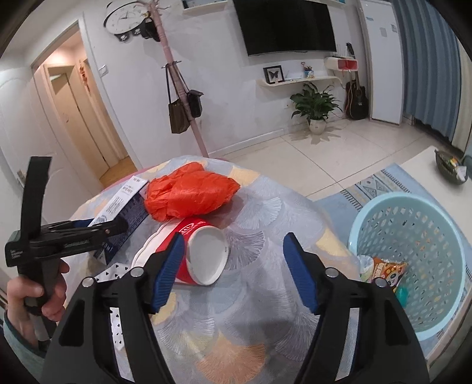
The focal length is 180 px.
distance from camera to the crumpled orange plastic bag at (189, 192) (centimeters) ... 15.6
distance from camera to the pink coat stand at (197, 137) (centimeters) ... 143.9
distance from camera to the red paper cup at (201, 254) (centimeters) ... 13.4
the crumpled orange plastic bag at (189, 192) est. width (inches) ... 3.5
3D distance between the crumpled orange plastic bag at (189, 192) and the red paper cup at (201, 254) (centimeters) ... 5.5
